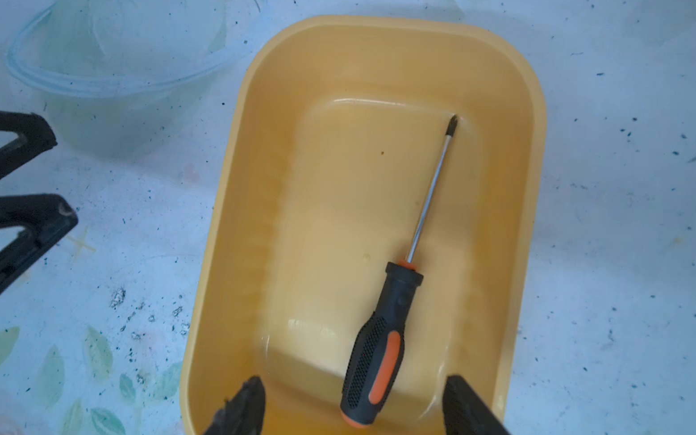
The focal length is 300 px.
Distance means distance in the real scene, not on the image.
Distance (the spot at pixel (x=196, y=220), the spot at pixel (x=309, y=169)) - 10.1 centimetres
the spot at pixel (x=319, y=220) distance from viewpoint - 22.5 centimetres
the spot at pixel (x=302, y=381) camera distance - 22.1 centimetres
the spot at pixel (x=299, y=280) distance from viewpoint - 22.5 centimetres
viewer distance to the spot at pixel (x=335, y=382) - 21.6 centimetres
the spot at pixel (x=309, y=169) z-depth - 22.8 centimetres
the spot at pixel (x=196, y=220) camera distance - 24.6 centimetres
